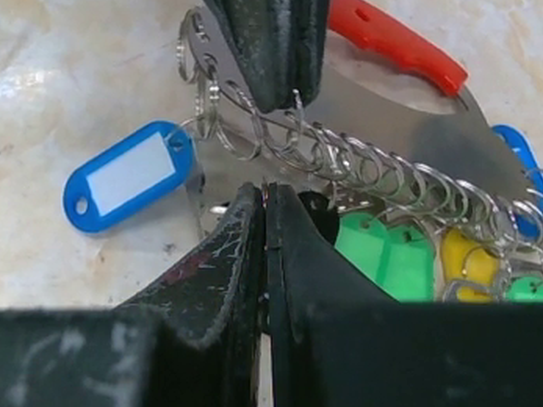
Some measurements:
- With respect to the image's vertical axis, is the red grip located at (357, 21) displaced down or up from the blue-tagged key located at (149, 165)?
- up
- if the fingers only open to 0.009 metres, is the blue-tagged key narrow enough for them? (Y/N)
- N
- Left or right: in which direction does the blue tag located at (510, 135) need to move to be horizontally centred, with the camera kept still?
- left
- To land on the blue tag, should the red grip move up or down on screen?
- down
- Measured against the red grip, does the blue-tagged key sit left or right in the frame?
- left
